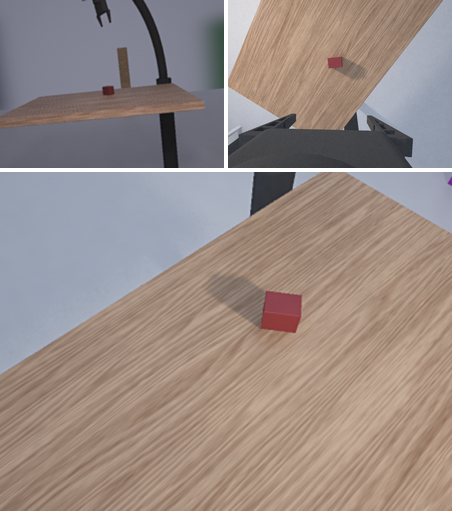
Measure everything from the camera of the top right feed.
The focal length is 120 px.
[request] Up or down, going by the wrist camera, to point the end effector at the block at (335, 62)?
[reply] Up
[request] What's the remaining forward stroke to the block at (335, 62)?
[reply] 28.8 cm
